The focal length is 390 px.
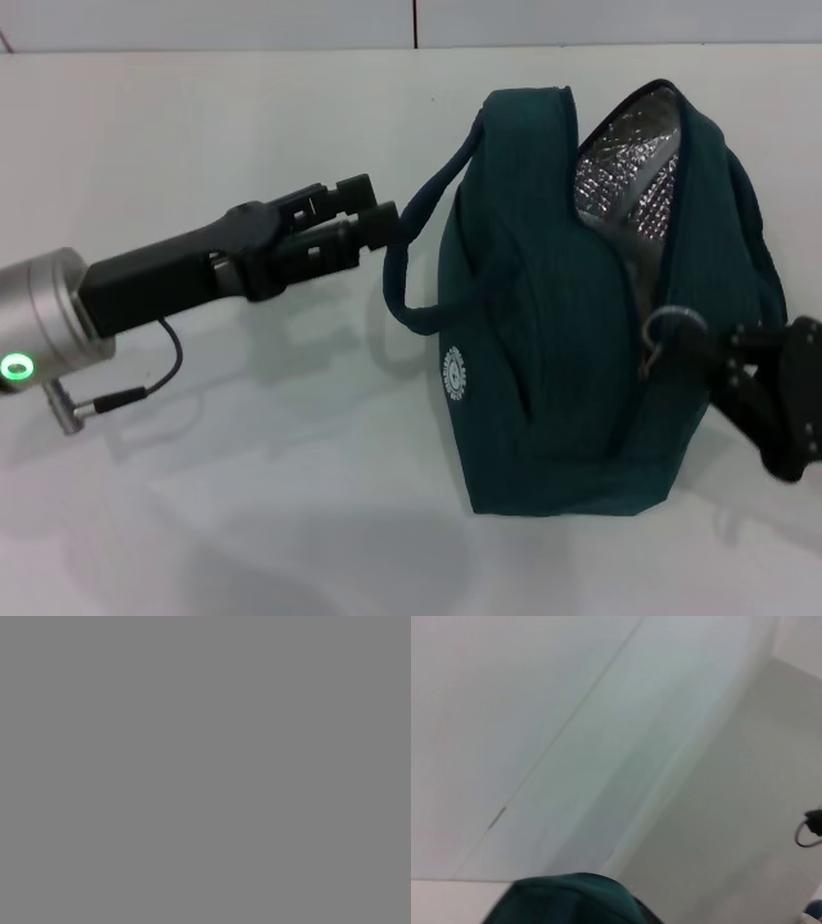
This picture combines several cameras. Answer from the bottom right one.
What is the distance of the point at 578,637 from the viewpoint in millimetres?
541

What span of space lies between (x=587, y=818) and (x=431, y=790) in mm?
473

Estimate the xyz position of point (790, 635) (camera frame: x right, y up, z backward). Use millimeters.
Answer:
(631, 485, -1403)

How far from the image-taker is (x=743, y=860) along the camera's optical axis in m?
1.416

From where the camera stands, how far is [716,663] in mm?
1042

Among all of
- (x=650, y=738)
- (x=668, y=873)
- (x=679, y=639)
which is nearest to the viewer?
(x=679, y=639)

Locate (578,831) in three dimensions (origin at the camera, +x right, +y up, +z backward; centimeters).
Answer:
(-8.0, -14.1, -91.7)

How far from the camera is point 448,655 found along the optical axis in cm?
40.0

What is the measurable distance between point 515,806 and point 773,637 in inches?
45.82

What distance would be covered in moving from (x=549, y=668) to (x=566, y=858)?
548mm

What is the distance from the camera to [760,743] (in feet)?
4.908

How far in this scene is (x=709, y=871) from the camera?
55.03 inches

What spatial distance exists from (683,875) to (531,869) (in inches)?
27.91

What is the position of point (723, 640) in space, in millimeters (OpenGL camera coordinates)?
(279, 330, -992)

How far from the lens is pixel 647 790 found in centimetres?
114.6

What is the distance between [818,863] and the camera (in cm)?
142.4

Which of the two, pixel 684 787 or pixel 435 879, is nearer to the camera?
pixel 435 879

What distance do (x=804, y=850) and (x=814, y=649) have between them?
72.2 centimetres

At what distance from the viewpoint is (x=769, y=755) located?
1.489 metres

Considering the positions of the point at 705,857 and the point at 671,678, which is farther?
the point at 705,857

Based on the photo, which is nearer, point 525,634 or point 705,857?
point 525,634

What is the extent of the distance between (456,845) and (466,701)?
9.51 inches

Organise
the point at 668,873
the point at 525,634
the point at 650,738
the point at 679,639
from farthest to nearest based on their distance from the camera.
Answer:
the point at 668,873 > the point at 650,738 > the point at 679,639 > the point at 525,634
